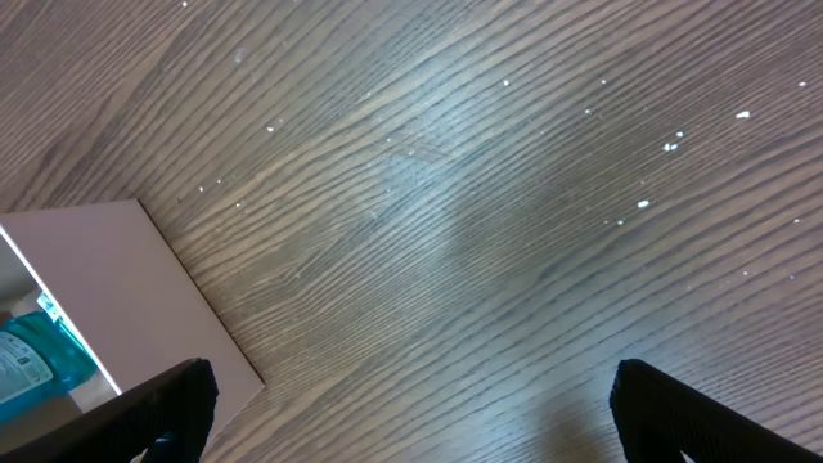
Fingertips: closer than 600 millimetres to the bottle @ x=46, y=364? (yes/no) Yes
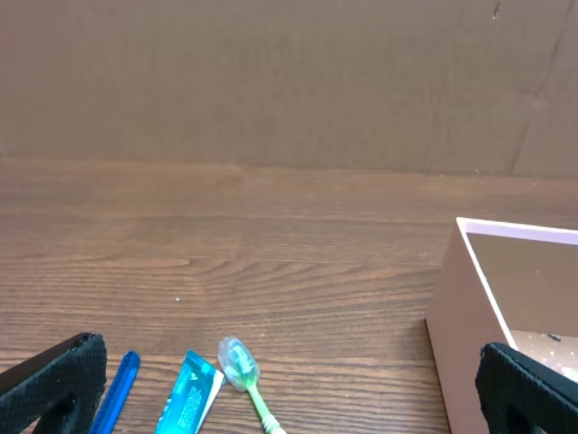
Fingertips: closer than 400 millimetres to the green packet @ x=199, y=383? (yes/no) Yes
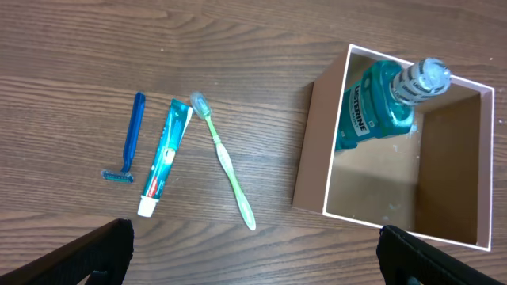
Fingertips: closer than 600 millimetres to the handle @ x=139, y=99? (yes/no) Yes
